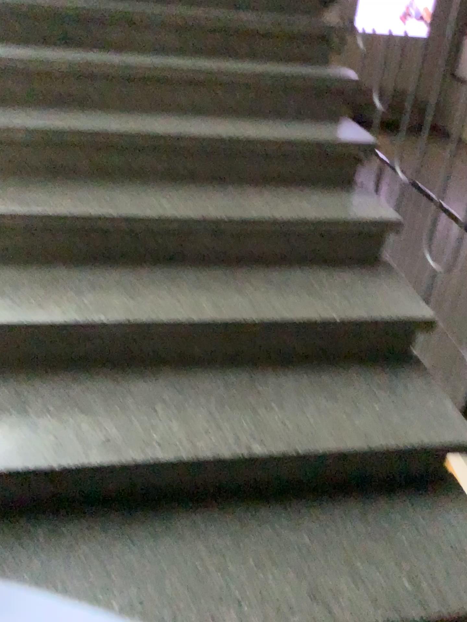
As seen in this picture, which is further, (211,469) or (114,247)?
(114,247)

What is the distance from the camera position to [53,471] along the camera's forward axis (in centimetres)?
111

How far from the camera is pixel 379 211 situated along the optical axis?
1.59m

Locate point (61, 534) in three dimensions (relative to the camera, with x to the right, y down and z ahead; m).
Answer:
(-0.36, 0.48, 1.07)

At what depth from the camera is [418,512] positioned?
121 cm

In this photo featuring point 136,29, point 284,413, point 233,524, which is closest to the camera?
point 233,524

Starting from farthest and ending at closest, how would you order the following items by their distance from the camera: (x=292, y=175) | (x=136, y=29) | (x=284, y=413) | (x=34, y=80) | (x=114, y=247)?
(x=136, y=29) → (x=34, y=80) → (x=292, y=175) → (x=114, y=247) → (x=284, y=413)

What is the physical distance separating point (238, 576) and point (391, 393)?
578 millimetres

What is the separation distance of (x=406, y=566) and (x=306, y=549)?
21 cm

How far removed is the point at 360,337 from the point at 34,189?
106cm

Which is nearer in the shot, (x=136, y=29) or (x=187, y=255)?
(x=187, y=255)

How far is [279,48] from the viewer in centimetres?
207

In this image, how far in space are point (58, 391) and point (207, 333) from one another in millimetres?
394

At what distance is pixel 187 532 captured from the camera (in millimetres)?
1104

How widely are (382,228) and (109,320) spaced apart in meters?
0.86

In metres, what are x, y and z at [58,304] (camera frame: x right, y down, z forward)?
(-0.45, 0.00, 1.32)

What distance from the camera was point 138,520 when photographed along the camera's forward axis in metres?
1.12

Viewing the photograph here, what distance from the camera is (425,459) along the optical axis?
1241 millimetres

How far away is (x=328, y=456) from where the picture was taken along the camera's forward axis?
119 cm

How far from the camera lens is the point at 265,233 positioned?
153cm

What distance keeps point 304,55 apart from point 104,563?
6.39ft

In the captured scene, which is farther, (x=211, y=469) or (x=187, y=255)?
(x=187, y=255)

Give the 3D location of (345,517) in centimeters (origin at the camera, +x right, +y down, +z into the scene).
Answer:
(26, 48, 117)
